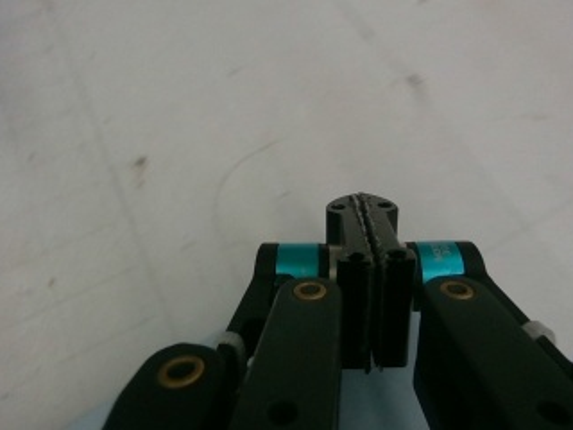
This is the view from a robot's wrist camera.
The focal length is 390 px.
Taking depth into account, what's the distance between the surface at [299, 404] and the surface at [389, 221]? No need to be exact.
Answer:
~2 in
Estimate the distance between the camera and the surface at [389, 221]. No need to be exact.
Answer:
~4 in
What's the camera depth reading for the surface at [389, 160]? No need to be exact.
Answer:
~6 in
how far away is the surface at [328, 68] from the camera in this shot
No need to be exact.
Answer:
~7 in
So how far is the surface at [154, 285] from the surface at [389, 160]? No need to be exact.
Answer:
~4 in
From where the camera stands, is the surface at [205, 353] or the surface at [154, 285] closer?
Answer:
the surface at [205, 353]
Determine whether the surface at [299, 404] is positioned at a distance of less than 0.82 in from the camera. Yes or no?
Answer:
no
